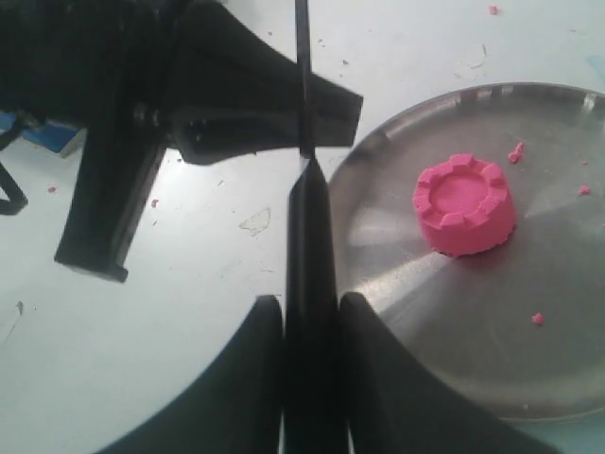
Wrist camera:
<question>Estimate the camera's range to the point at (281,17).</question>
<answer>The point at (281,17) sits 629 millimetres from the camera.</answer>
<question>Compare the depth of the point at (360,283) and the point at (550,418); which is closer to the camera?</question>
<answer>Between the point at (360,283) and the point at (550,418), the one that comes first in depth is the point at (550,418).</answer>
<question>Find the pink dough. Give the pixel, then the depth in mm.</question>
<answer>(464,205), 327 millimetres</answer>
